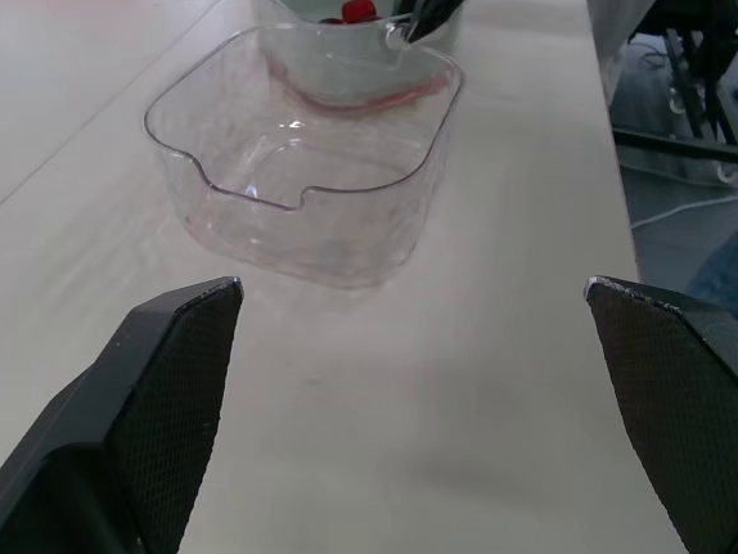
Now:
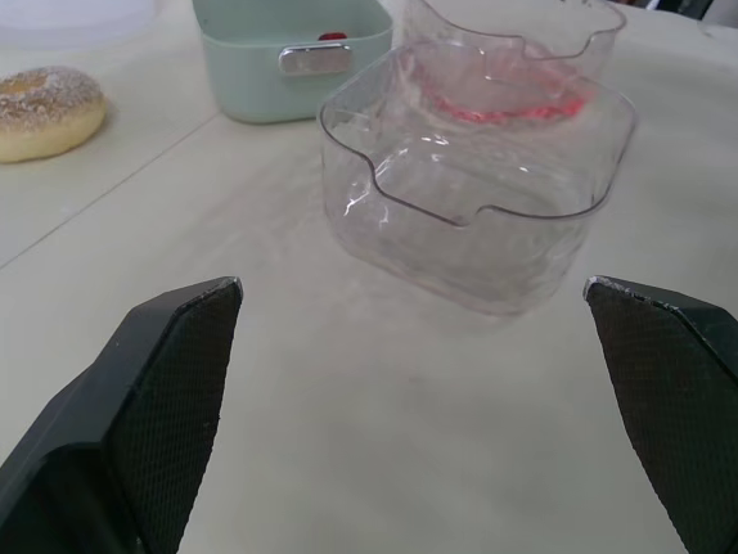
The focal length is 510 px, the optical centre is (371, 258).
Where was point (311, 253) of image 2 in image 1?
[171, 263]
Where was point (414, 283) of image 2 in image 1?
[280, 273]
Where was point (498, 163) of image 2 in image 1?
[357, 139]
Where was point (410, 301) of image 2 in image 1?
[277, 292]
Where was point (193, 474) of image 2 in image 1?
on the gripper
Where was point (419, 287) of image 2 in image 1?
[286, 276]
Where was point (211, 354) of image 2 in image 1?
on the gripper
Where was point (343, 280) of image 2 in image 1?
hidden
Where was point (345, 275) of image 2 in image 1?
hidden
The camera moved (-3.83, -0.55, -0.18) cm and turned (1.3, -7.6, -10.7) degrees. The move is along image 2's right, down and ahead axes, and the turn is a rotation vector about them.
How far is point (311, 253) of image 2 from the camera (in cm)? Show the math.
In image 1: (171, 263)
Lens distortion: small
With the camera's turn undone = (171, 263) rotated by (-1.3, 7.6, 10.7) degrees = (247, 245)
Parallax in x = 247 − 311 = -64 px
Pixels from centre = 247 − 371 = -124 px
Depth = (focal length × move right − pixels from centre × move ahead) ÷ parallax = (510 × (-3.83) − (-124) × (-0.18)) ÷ (-64) = (-1953.3 − 22.32) ÷ (-64) = -1975.62 ÷ (-64) = 30.9 cm
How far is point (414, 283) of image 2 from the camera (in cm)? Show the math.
In image 1: (280, 273)
Lens distortion: small
With the camera's turn undone = (280, 273) rotated by (-1.3, 7.6, 10.7) degrees = (346, 274)
Parallax in x = 346 − 414 = -68 px
Pixels from centre = 346 − 371 = -25 px
Depth = (focal length × move right − pixels from centre × move ahead) ÷ parallax = (510 × (-3.83) − (-25) × (-0.18)) ÷ (-68) = (-1953.3 − 4.5) ÷ (-68) = -1957.8 ÷ (-68) = 28.8 cm
